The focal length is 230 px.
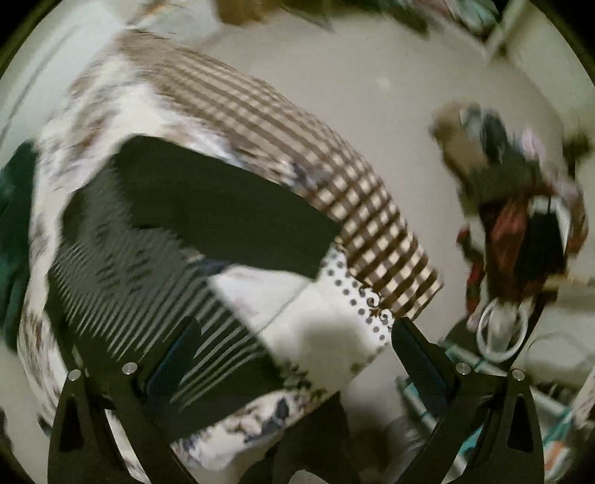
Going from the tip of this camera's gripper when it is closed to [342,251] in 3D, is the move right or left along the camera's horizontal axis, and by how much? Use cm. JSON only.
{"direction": "right", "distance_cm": 7.0}

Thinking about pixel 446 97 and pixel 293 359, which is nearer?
pixel 293 359

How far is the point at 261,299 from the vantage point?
0.335m

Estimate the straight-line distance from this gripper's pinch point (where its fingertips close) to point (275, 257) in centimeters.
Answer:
21.4

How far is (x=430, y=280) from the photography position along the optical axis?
0.350 metres

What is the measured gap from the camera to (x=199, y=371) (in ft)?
1.055

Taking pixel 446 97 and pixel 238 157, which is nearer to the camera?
pixel 238 157

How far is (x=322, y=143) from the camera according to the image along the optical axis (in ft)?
1.278

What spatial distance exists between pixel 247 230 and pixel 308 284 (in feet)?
0.404

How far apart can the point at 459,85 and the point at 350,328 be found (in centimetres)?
156.0

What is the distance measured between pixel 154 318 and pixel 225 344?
0.145 m

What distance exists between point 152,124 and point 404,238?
2.020 ft

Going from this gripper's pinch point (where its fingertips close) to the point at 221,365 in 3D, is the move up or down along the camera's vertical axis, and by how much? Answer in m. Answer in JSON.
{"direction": "down", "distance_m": 0.149}

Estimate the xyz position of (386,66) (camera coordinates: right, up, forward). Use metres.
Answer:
(0.509, 1.054, 0.915)

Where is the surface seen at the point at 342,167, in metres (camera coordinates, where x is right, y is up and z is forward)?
(0.078, 0.144, 0.373)

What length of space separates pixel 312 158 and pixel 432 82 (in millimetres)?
1215

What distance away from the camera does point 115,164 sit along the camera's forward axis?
0.390 metres

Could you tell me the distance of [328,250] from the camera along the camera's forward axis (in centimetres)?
33.9

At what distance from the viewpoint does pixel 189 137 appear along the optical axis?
39.3 cm

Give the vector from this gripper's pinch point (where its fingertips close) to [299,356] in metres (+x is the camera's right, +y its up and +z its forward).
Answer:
(0.002, -0.130, 0.210)

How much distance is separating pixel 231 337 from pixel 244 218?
0.611 feet

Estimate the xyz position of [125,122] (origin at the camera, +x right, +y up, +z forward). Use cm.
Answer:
(-49.9, 37.5, 44.7)

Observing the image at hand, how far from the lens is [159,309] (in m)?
0.342

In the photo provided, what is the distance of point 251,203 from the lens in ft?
1.157
